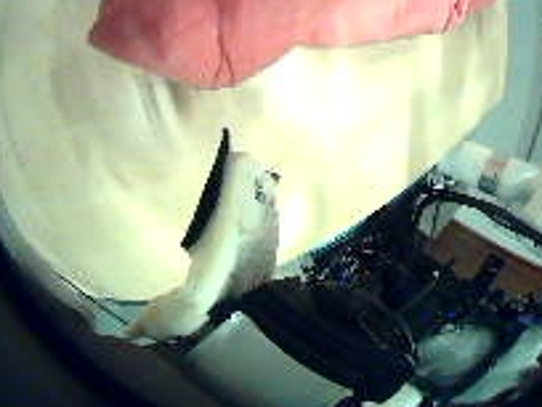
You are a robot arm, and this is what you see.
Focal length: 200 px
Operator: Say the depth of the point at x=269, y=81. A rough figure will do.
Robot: ~14 centimeters
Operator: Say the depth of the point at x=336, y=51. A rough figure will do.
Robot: ~13 centimeters
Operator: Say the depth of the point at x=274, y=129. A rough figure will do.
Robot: ~17 centimeters
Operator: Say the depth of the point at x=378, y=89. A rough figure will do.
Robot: ~17 centimeters
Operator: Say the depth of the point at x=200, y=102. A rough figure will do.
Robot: ~14 centimeters
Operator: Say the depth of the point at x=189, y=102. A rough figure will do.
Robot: ~14 centimeters
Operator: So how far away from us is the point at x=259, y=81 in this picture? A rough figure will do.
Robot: ~14 centimeters
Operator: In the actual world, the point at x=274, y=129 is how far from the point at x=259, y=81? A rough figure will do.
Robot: ~4 centimeters
